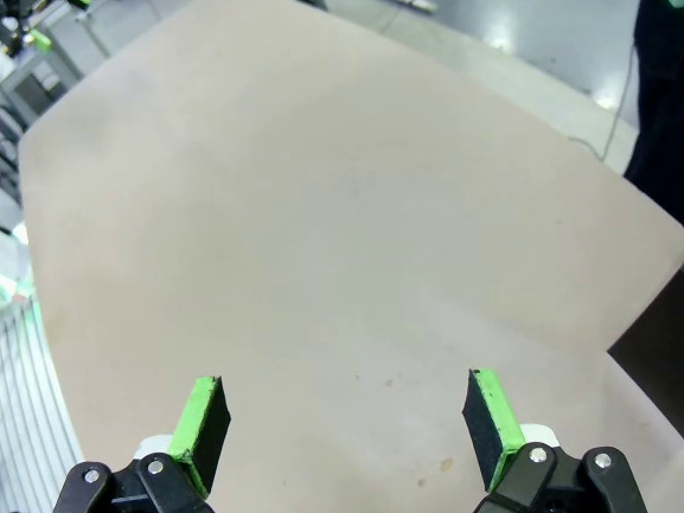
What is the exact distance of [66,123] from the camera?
2.296 ft

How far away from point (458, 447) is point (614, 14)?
99.21 inches

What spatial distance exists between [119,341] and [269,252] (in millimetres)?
192

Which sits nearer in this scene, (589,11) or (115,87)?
(115,87)

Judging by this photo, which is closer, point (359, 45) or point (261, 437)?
point (261, 437)

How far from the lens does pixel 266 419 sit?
0.34m

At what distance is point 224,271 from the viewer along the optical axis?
0.43 metres

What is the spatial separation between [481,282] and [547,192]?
0.12 m

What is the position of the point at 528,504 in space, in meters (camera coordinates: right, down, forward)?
(0.038, 0.049, 0.071)

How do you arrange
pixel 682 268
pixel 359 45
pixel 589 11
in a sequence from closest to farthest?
1. pixel 682 268
2. pixel 359 45
3. pixel 589 11

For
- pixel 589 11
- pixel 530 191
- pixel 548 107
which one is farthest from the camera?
pixel 589 11

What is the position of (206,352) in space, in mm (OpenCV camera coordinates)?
(-126, 89, 385)

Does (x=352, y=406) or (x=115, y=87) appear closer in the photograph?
(x=352, y=406)

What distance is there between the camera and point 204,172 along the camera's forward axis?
50.8cm

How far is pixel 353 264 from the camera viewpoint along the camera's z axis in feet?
1.30

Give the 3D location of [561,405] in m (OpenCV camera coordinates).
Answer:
(0.171, 0.113, 0.291)

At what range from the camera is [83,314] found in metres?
0.45

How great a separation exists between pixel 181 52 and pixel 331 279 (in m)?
0.57

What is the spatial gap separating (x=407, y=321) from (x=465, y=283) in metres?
0.06

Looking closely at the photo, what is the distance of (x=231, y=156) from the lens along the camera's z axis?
50.9 cm

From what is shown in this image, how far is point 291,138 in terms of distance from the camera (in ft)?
1.64

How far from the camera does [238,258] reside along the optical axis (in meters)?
0.43

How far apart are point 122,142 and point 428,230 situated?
48.9 centimetres
